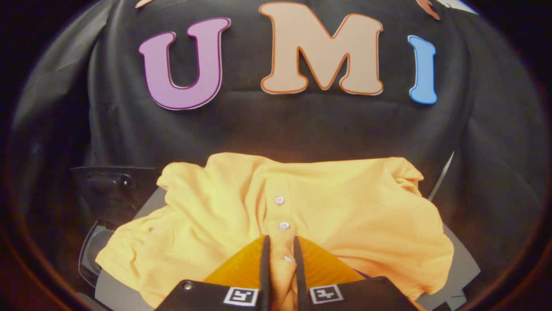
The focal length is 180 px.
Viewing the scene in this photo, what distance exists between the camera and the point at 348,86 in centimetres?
42.1

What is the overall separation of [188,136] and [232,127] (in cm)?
14.6

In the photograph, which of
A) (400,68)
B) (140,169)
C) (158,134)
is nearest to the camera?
(140,169)

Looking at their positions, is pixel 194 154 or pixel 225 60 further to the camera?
pixel 194 154

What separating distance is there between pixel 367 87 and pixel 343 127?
0.148 metres

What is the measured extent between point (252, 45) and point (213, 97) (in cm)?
18.5

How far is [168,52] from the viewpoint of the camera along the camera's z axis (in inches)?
14.77

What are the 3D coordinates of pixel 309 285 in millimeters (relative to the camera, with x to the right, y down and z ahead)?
(16, 74, 68)

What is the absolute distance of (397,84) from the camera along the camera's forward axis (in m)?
0.407

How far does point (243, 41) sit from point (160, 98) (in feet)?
0.981

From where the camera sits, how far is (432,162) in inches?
20.83

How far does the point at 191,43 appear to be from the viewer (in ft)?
1.201

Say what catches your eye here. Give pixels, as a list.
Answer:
- orange buttoned shirt (348,209)
- washing machine (114,293)

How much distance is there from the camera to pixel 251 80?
0.422 meters

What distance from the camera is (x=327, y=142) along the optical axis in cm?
50.3

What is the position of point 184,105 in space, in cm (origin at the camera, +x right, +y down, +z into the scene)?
(-25.9, -16.3, 45.9)

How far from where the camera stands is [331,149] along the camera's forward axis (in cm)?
51.2
